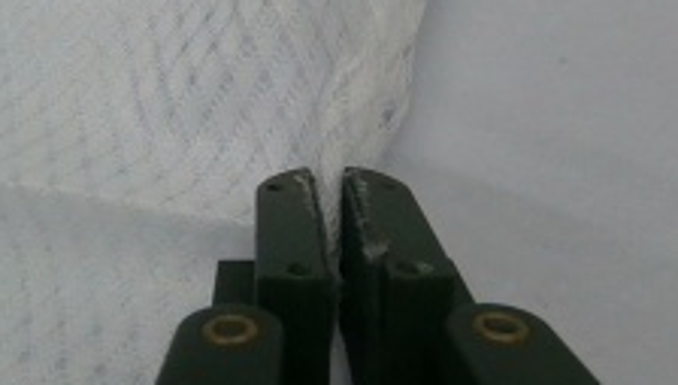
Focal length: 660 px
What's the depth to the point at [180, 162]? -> Roughly 11.4 centimetres
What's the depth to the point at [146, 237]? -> Roughly 10.8 centimetres
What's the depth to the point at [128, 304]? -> Roughly 10.4 centimetres
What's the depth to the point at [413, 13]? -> Roughly 12.6 centimetres
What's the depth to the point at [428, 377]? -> Roughly 7.6 centimetres
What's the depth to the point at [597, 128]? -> Roughly 12.5 centimetres
